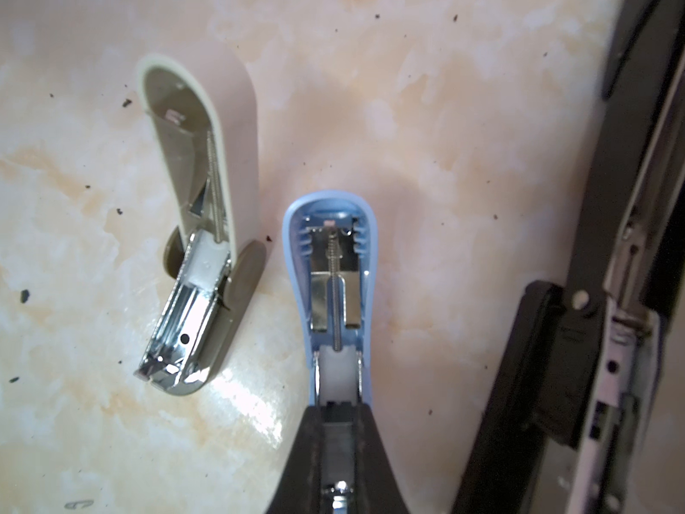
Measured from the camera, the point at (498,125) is 12.3cm away.
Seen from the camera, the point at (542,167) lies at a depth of 12.1cm.
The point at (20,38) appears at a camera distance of 13.3cm.
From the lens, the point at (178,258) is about 10.2cm away.
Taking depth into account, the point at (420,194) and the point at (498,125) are 4.2cm apart.
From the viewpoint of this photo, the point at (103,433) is 11.9cm away.
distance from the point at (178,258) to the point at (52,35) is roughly 13.0cm
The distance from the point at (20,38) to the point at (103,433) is 17.7cm.
